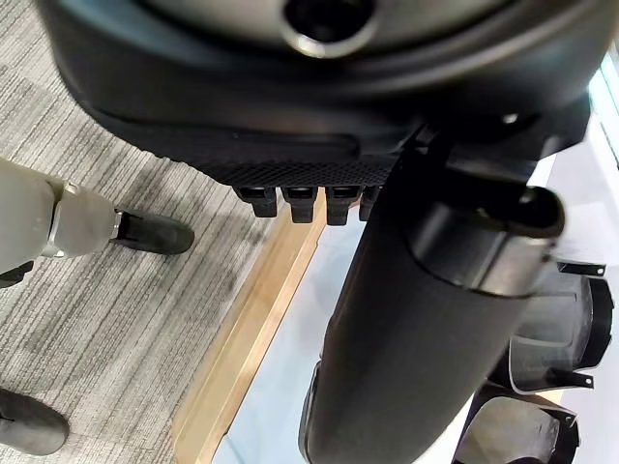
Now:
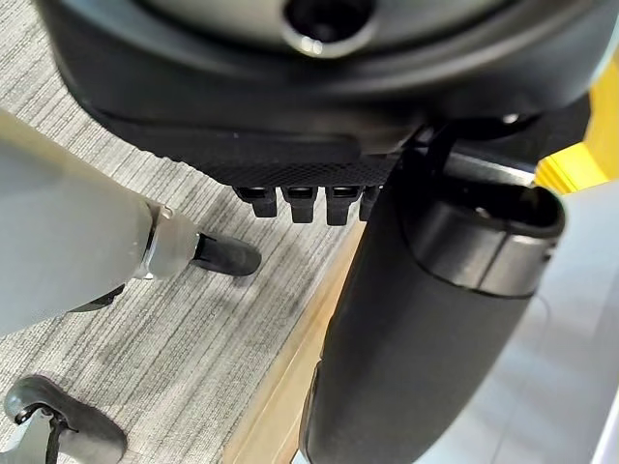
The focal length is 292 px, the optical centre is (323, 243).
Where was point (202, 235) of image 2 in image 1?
[125, 213]
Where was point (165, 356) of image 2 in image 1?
[100, 339]
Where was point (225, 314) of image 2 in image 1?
[161, 293]
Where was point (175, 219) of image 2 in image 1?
[82, 196]
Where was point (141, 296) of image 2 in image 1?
[65, 280]
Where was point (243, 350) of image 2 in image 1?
[183, 327]
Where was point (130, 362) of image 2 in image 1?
[61, 348]
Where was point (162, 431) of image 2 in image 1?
[105, 412]
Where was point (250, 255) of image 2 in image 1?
[182, 233]
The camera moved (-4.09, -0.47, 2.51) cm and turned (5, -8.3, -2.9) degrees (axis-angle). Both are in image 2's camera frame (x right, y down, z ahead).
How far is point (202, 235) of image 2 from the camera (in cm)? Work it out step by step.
In image 1: (125, 213)
Lens distortion: small
Without the rotation = (125, 213) rotated by (-5, 8.3, 2.9) degrees = (184, 232)
Disparity in x = 184 - 202 = -18 px
Pixels from centre = 184 - 323 = -139 px
Depth = (focal length · move right - pixels from centre · move ahead) / disparity = (292 · (-4.09) - (-139) · 2.51) / (-18) = (-1194.28 - (-348.89)) / (-18) = -845.39 / (-18) = 47.0 cm
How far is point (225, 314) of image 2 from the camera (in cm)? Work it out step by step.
In image 1: (161, 293)
Lens distortion: small
Without the rotation = (161, 293) rotated by (-5, 8.3, 2.9) degrees = (208, 309)
Disparity in x = 208 - 225 = -17 px
Pixels from centre = 208 - 323 = -115 px
Depth = (focal length · move right - pixels from centre · move ahead) / disparity = (292 · (-4.09) - (-115) · 2.51) / (-17) = (-1194.28 - (-288.65)) / (-17) = -905.63 / (-17) = 53.3 cm
